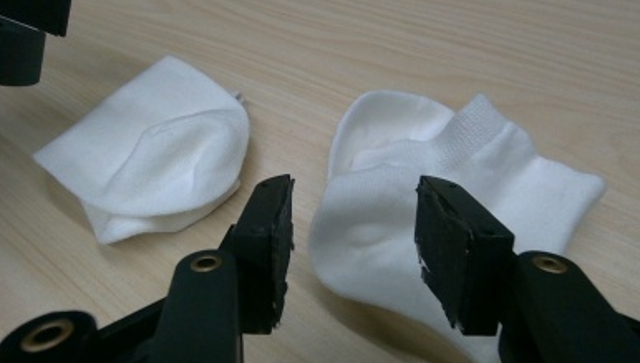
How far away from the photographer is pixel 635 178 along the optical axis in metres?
0.15

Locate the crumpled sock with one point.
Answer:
(380, 221)

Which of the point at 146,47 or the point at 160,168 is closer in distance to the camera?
the point at 160,168

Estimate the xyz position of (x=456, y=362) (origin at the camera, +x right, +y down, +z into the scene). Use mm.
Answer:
(45, 59, 117)

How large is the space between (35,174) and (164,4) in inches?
6.09

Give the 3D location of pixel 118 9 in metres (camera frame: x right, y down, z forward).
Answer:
(-0.149, -0.128, 0.265)

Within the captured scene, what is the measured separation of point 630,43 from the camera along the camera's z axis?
196 millimetres

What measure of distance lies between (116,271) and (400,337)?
0.372 ft

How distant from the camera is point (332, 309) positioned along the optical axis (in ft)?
0.43

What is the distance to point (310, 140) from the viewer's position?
0.18m

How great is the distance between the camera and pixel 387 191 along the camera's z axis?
126mm

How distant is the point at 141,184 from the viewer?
152mm

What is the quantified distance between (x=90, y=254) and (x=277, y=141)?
9.5 cm

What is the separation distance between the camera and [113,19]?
258mm

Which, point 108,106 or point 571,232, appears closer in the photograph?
point 571,232

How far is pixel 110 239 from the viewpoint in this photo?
14.5 cm

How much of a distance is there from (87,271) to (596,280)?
195 mm

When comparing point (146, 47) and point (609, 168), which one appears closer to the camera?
point (609, 168)
